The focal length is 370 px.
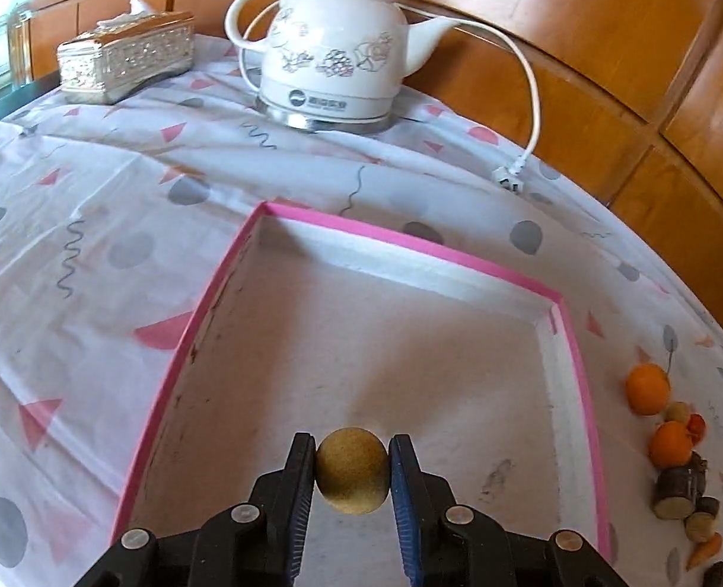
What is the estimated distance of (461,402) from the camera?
6.57 inches

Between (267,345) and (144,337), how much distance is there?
0.199ft

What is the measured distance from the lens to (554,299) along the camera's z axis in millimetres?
202

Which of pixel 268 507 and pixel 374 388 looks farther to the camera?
pixel 374 388

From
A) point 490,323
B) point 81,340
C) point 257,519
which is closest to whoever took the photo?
point 257,519

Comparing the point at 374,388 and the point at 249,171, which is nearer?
the point at 374,388

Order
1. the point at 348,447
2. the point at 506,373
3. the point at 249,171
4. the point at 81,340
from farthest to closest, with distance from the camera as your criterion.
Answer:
1. the point at 249,171
2. the point at 506,373
3. the point at 81,340
4. the point at 348,447

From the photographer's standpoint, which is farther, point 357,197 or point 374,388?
point 357,197

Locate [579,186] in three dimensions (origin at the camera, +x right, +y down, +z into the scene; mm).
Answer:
(281, -149, 401)

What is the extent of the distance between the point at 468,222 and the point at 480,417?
164mm

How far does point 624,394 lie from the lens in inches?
8.58

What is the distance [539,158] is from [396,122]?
0.608 ft

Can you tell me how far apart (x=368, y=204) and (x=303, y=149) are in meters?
0.08

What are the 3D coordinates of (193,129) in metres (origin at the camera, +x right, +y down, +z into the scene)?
(-0.149, -0.155, 0.284)

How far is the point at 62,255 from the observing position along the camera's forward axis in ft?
0.55

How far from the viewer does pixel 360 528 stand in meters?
0.12

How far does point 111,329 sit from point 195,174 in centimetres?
14.1

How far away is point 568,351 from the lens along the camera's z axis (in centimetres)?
17.9

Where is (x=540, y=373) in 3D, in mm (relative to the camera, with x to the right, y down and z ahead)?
(106, 44, 193)

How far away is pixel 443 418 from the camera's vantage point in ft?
0.52

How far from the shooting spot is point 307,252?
20.0cm

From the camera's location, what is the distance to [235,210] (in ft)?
0.73

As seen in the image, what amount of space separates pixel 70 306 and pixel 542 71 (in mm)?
496
